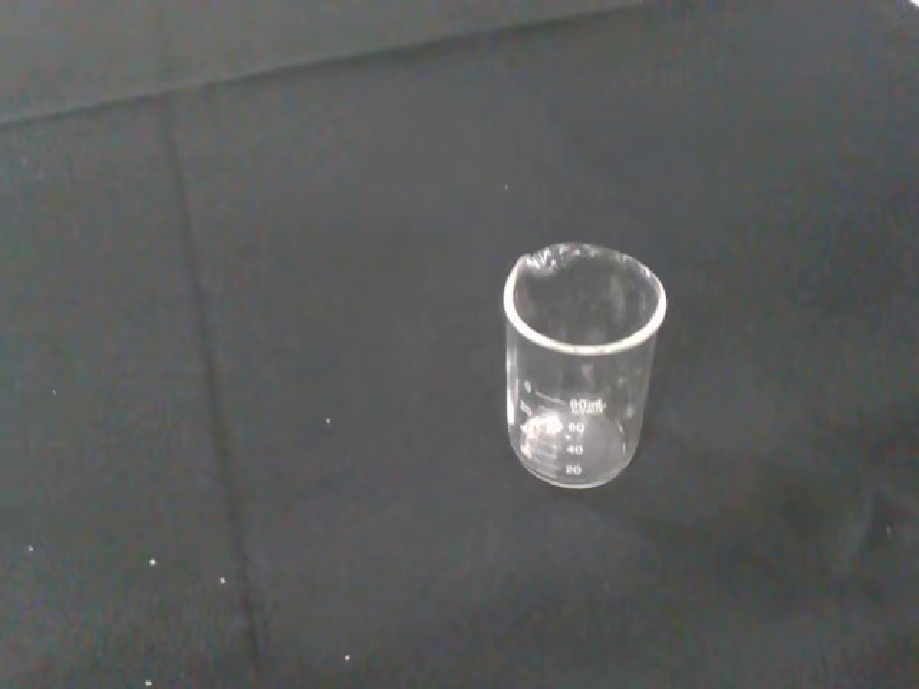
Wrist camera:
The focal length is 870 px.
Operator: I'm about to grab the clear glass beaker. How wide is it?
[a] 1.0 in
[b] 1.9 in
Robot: b
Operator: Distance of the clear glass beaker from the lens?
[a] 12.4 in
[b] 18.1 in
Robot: a
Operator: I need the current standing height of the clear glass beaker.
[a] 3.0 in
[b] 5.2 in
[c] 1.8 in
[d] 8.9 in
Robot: a
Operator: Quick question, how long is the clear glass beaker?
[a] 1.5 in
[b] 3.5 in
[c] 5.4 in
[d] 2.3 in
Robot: b
